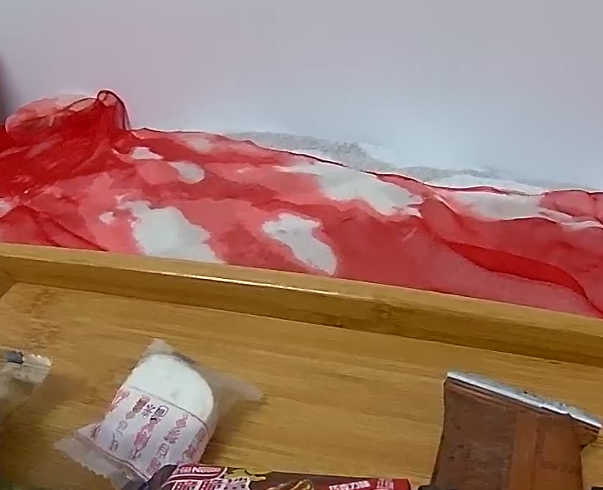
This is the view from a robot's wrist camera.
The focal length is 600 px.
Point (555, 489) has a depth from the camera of 15.7 cm.
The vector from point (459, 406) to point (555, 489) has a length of 4.2 cm.
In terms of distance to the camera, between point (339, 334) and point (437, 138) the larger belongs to point (437, 138).
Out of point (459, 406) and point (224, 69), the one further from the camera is point (224, 69).
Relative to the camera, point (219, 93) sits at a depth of 54.7 cm.
